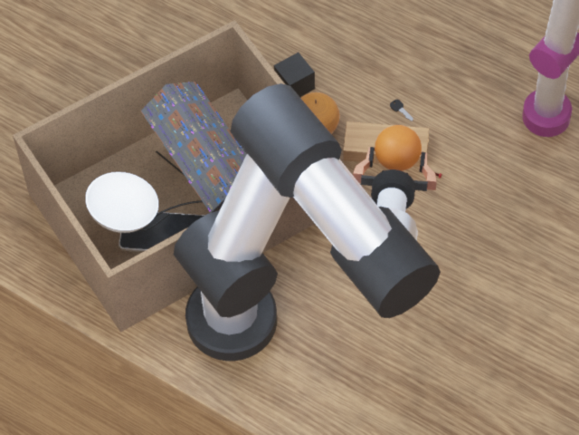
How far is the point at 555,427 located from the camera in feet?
9.012

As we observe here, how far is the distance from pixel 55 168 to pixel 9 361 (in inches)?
38.04

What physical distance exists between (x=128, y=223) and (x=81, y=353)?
3.314 ft

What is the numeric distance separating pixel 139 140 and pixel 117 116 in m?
0.098

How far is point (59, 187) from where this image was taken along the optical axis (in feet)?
9.804

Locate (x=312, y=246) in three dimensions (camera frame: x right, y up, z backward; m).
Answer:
(0.036, -0.046, -2.920)

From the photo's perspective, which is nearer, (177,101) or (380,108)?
(177,101)

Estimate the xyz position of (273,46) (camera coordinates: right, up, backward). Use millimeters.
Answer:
(-27, 288, -3126)

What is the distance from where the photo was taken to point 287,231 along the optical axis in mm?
2909

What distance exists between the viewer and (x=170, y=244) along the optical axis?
273.4 cm

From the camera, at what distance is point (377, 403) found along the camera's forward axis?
277.5cm

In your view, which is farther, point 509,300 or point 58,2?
point 58,2

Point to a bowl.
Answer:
(121, 202)

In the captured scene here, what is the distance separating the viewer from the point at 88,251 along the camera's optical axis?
2748mm

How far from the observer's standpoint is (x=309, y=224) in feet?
9.623

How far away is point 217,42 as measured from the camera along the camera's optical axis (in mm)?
2946

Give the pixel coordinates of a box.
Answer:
(196, 140)

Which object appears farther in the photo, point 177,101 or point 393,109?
point 393,109

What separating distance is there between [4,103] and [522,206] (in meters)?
0.873
